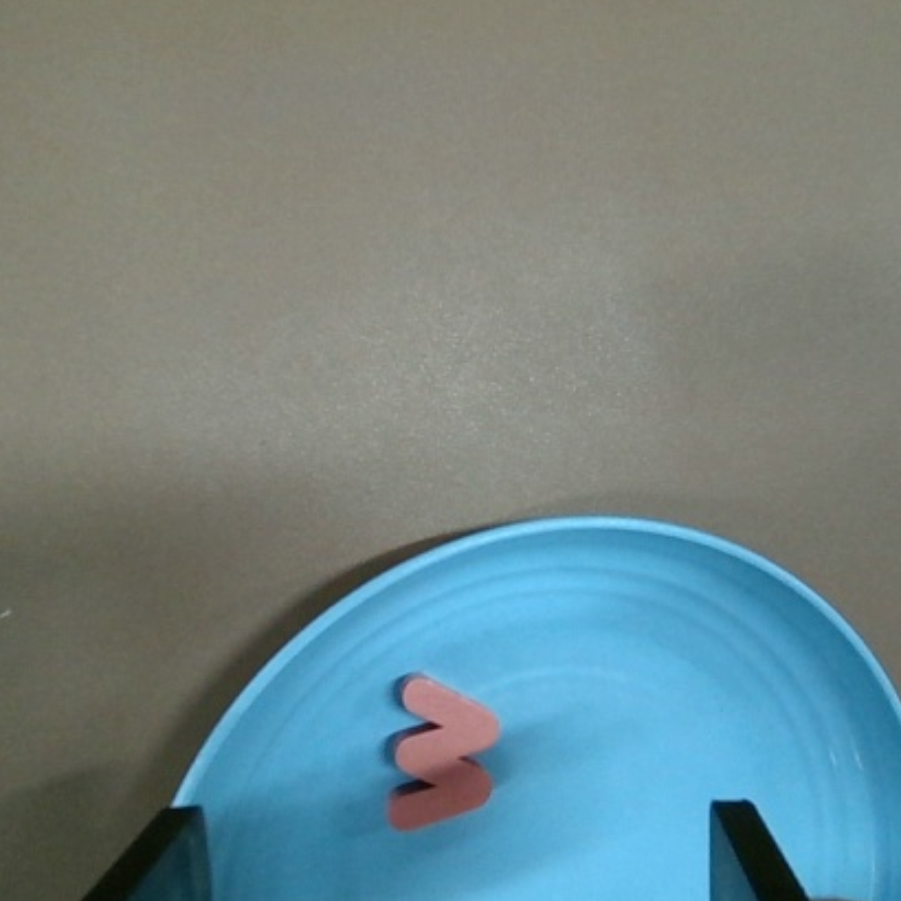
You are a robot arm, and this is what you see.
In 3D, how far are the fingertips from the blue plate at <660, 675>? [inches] I estimate 3.0 in.
